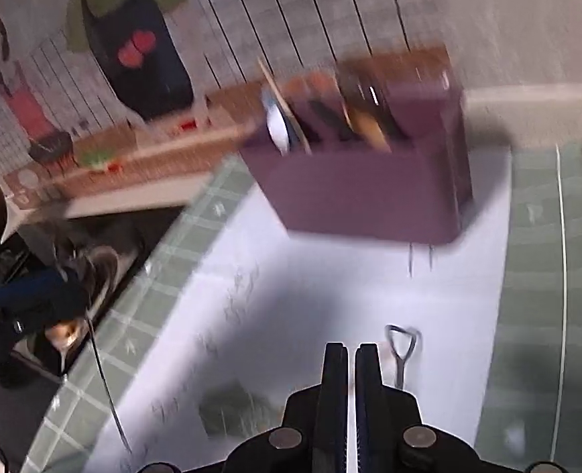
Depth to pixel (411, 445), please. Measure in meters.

About 0.072m from the camera.

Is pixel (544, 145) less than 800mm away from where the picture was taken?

yep

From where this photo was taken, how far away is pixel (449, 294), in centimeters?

Its depth is about 28.7cm.

